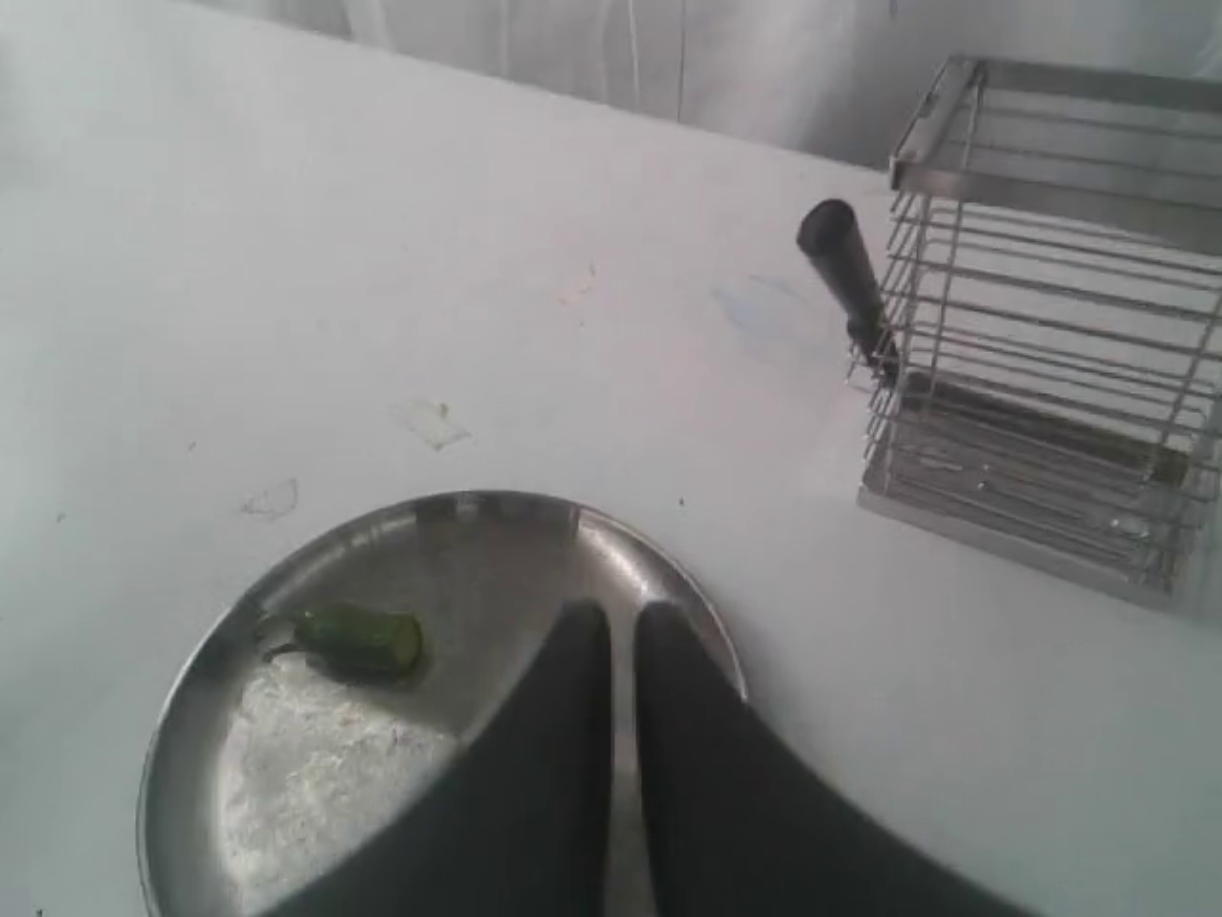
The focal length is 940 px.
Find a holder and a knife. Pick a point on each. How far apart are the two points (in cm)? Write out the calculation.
Holder: pixel (1070, 323), depth ~ 62.7 cm
Knife: pixel (848, 277), depth ~ 38.4 cm
Difference in the image plane ~ 20.7 cm
Depth difference = 62.7 - 38.4 = 24.3 cm
Straight-line distance = sqrt(difference in the image plane**2 + depth difference**2) = sqrt(20.7**2 + 24.3**2) = 31.9 cm
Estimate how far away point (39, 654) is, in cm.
47.3
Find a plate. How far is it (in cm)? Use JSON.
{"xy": [212, 711], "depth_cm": 43.2}
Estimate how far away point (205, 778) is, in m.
0.409
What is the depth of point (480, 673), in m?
0.454
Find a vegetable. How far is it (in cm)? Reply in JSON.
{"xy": [358, 642], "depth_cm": 45.0}
